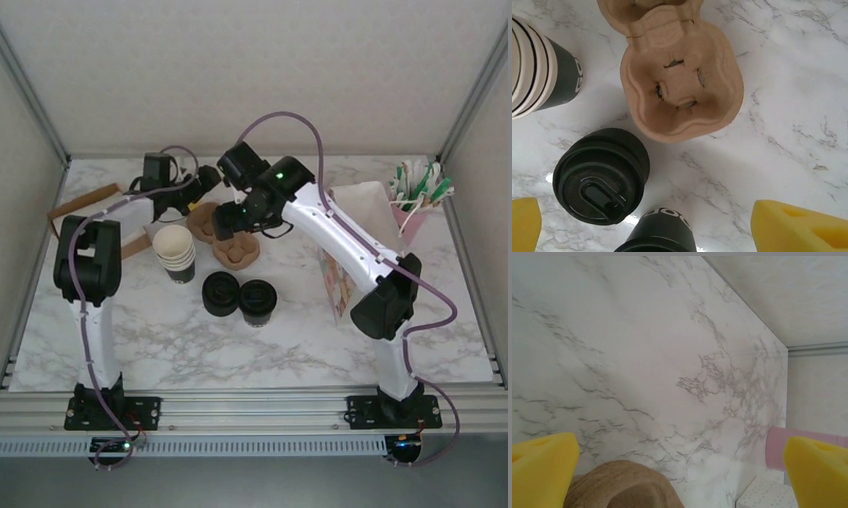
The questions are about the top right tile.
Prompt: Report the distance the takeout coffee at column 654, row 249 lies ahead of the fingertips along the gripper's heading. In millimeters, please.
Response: 72 millimeters

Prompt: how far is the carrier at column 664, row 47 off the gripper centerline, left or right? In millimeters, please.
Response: 17 millimeters right

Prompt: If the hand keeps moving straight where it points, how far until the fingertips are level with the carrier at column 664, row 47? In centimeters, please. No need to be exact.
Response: 19 centimeters

